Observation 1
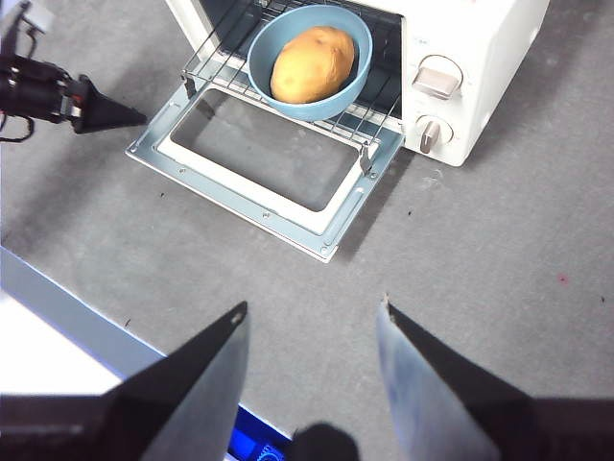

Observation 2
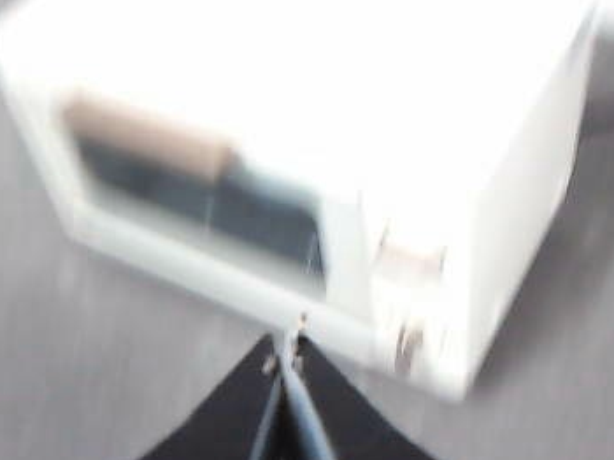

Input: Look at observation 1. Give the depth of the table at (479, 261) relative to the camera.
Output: 442 mm
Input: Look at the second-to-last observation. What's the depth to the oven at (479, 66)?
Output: 326 mm
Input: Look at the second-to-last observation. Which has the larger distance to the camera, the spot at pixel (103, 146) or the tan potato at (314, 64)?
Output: the spot at pixel (103, 146)
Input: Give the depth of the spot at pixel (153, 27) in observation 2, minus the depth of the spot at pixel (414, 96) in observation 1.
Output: 133 mm
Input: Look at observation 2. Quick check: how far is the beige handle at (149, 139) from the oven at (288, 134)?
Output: 93 mm
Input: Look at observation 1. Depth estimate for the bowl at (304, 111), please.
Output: 405 mm
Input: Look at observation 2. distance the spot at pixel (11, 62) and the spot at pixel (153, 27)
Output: 103 mm
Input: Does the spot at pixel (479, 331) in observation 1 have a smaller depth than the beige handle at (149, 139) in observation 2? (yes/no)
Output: yes
